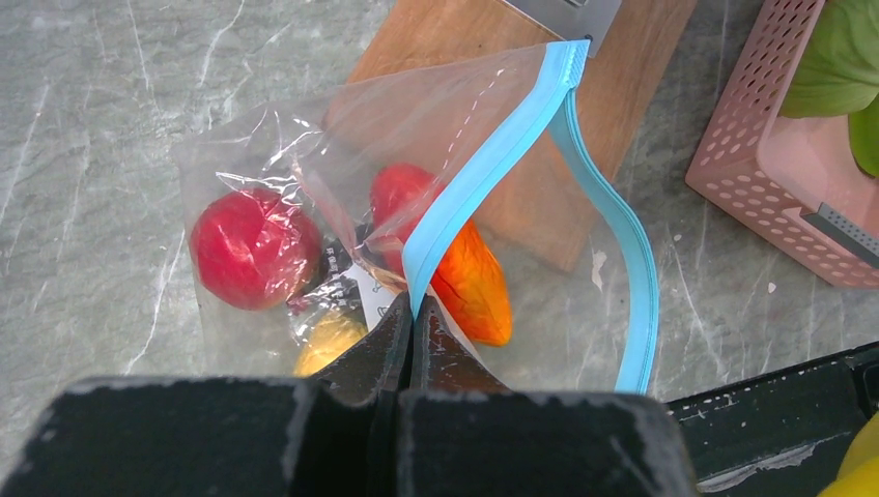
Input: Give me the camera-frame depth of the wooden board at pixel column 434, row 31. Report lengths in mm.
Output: I'd say 346 mm.
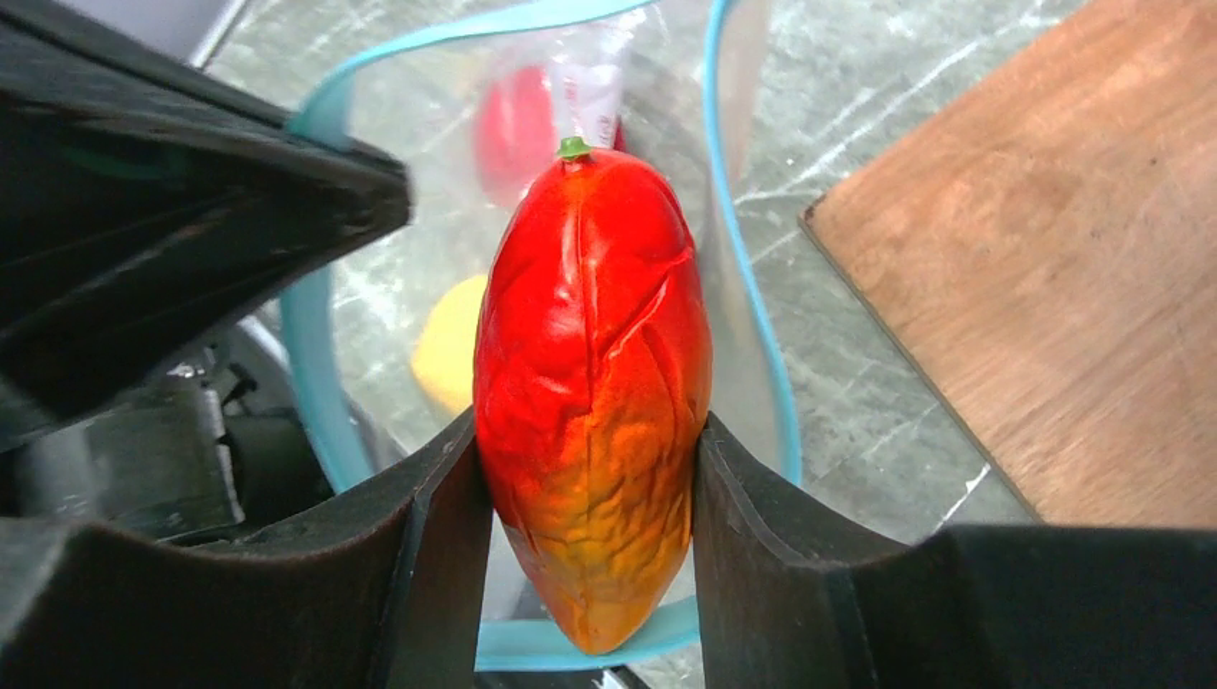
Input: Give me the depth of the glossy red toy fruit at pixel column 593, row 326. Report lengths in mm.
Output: I'd say 101 mm.
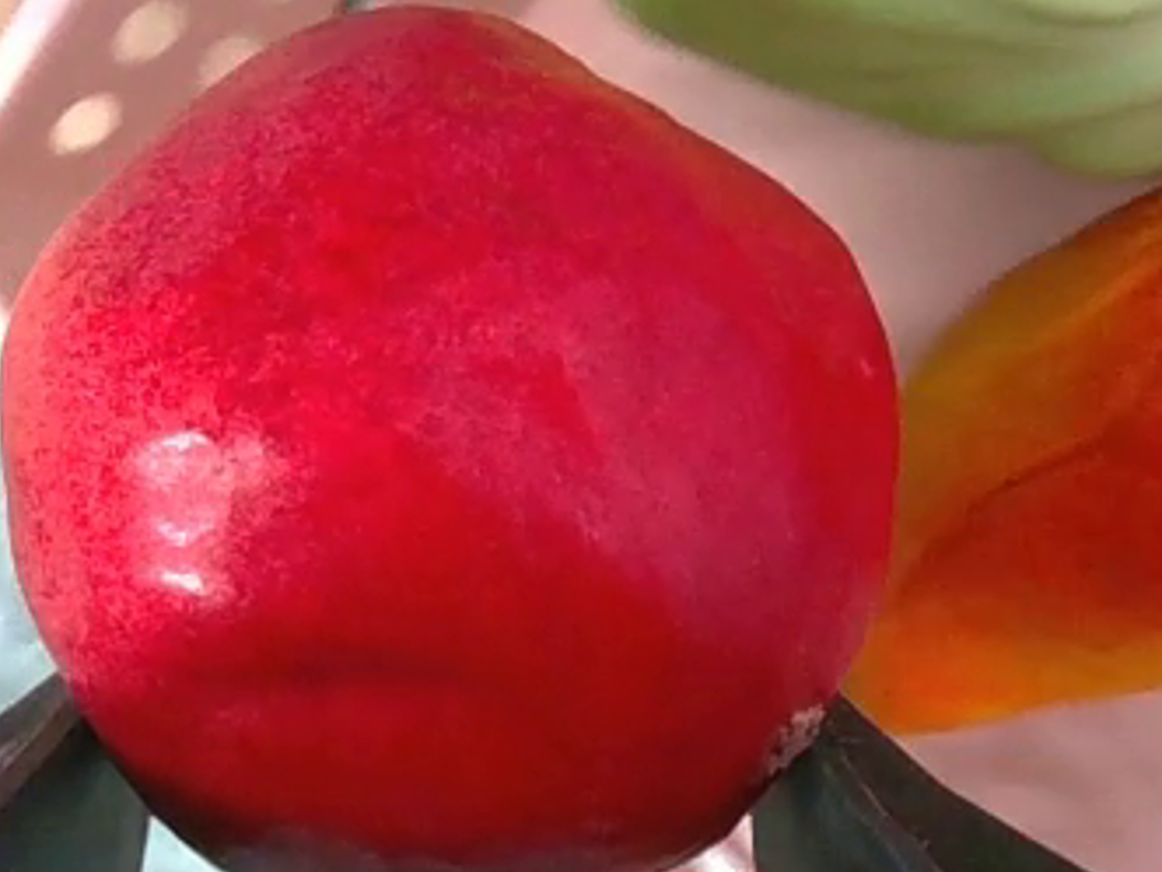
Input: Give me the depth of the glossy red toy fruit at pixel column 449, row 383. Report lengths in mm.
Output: I'd say 101 mm.
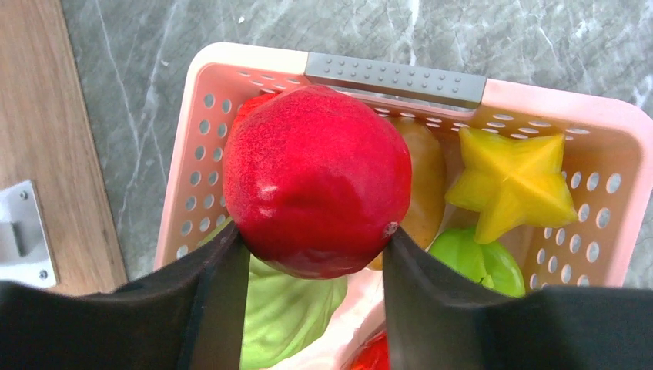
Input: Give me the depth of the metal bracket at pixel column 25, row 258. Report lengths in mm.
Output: I'd say 308 mm.
